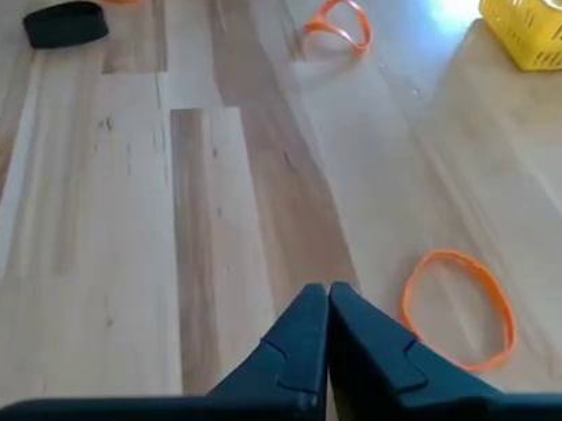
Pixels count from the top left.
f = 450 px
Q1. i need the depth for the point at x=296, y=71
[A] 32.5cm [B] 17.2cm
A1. A

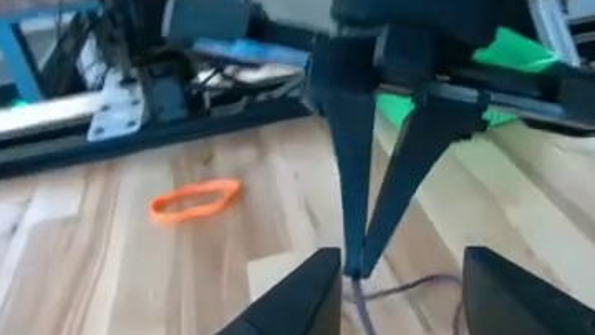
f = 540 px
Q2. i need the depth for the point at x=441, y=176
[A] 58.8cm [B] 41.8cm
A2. B

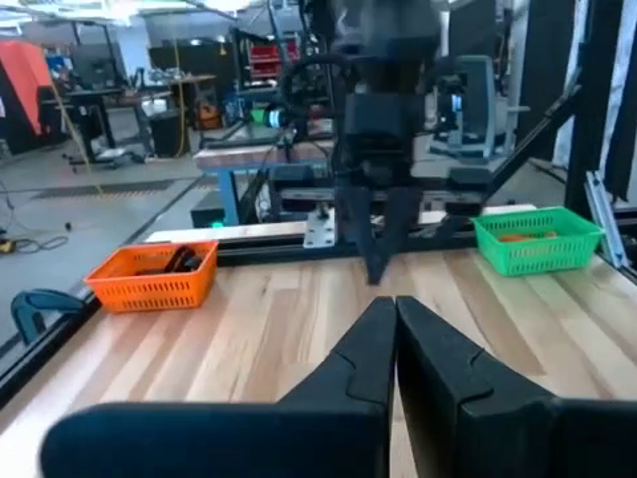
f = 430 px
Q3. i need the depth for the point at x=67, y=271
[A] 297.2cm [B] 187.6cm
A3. A

